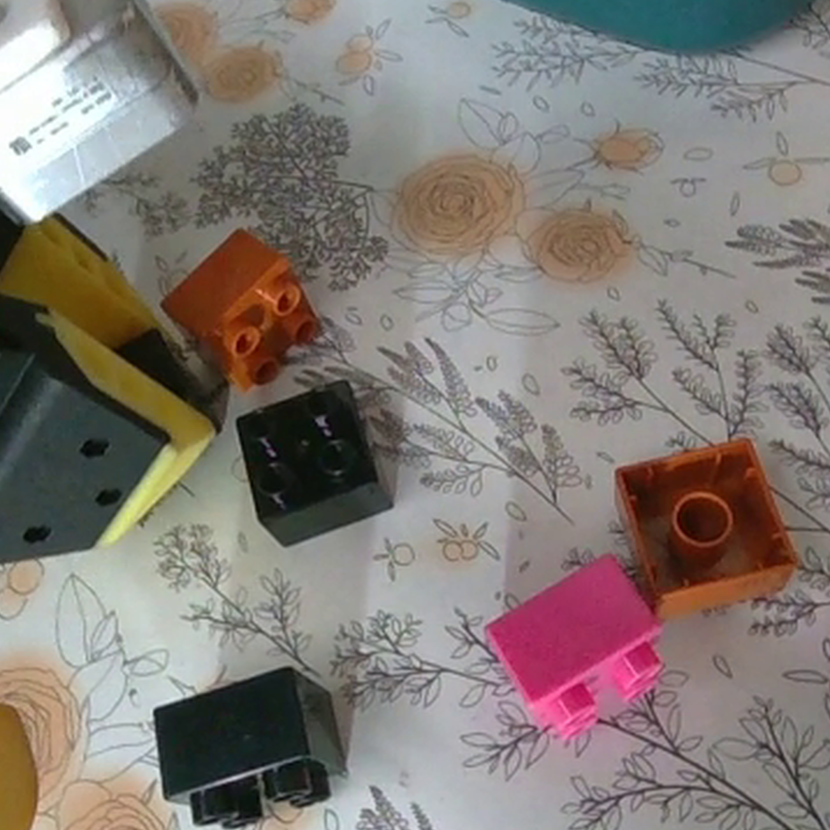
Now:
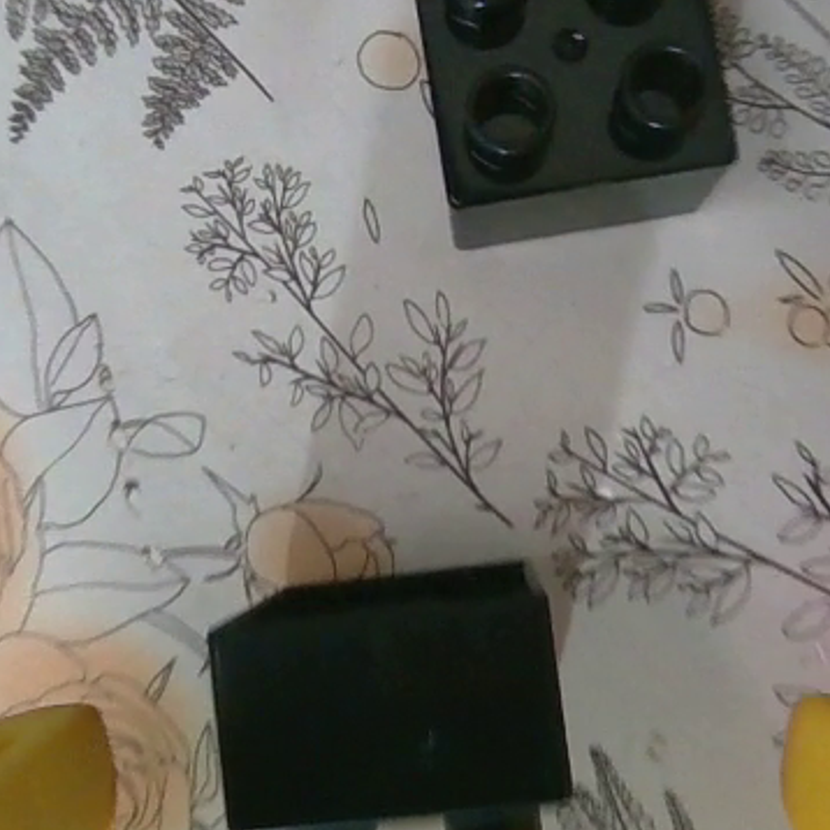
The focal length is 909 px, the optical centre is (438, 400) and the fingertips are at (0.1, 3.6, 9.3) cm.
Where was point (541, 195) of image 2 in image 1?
[299, 511]
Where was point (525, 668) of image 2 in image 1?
[284, 698]
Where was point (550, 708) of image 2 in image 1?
[296, 714]
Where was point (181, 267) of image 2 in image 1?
[155, 580]
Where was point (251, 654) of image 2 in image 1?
[170, 716]
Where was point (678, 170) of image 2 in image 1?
[356, 486]
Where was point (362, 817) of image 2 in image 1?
[219, 778]
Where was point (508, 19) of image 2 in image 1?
[276, 443]
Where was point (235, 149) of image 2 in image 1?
[177, 521]
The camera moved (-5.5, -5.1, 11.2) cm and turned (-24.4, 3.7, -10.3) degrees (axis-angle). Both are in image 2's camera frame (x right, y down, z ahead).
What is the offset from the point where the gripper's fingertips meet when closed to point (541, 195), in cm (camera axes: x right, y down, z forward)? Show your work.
Same point in image 1: (299, 511)
Lens distortion: small
Corrected for the turn = (299, 511) rotated by (24.4, -3.7, 10.3) degrees = (247, 81)
Disparity in x = 247 - 541 = -294 px
Pixels from centre = 247 - 438 = -191 px
Depth = (focal length · move right - pixels from centre · move ahead) / disparity = (909 · (-5.5) - (-191) · 11.2) / (-294) = (-4999.5 - (-2139.2)) / (-294) = -2860.3 / (-294) = 9.7 cm
Right of the camera = (x - centre x) · depth / focal length = (541 - 438) · 9.7 / 909 = 1.1 cm
Down from the camera = (y - centre y) · depth / focal length = (195 - 400) · 9.7 / 909 = -2.2 cm
From the fingertips = (right, down, depth) - fingertips = (1.1, -2.2, 9.7) - (0.1, 3.6, 9.3) = (1.0, -5.8, 0.4) cm
Between the fingers? no
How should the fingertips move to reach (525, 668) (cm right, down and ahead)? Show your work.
Same point in image 1: (284, 698)
Lens distortion: small
Corrected for the turn = (284, 698) rotated by (24.4, -3.7, 10.3) degrees = (214, 267)
Disparity in y = 267 - 668 = -401 px
Pixels from centre = 267 - 400 = -133 px
Depth = (focal length · move down - pixels from centre · move ahead) / disparity = (909 · (-5.1) - (-133) · 11.2) / (-401) = (-4635.9 - (-1489.6)) / (-401) = -3146.3 / (-401) = 7.8 cm
Right of the camera = (x - centre x) · depth / focal length = (525 - 438) · 7.8 / 909 = 0.7 cm
Down from the camera = (y - centre y) · depth / focal length = (668 - 400) · 7.8 / 909 = 2.3 cm
From the fingertips = (right, down, depth) - fingertips = (0.7, 2.3, 7.8) - (0.1, 3.6, 9.3) = (0.6, -1.3, -1.5) cm
Between the fingers? maybe
